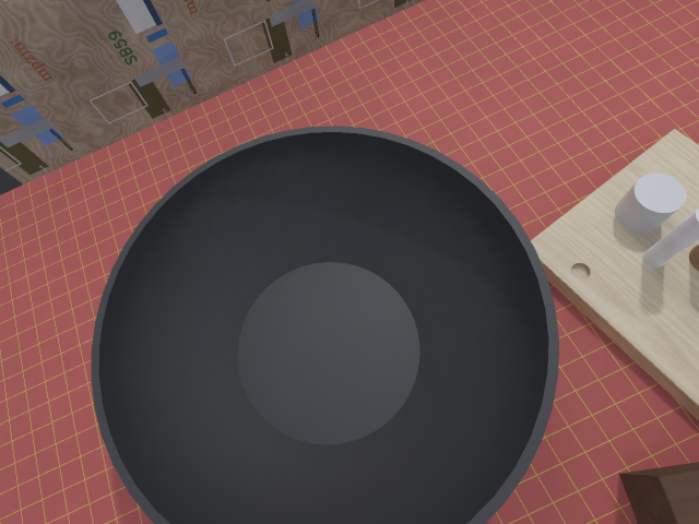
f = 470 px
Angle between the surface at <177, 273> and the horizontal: 54°
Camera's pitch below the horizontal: 67°
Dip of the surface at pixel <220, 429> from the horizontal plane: 42°
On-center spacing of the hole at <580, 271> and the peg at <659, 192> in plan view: 6 cm
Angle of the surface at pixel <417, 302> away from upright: 53°
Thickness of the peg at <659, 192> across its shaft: 3 cm
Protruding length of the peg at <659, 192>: 3 cm
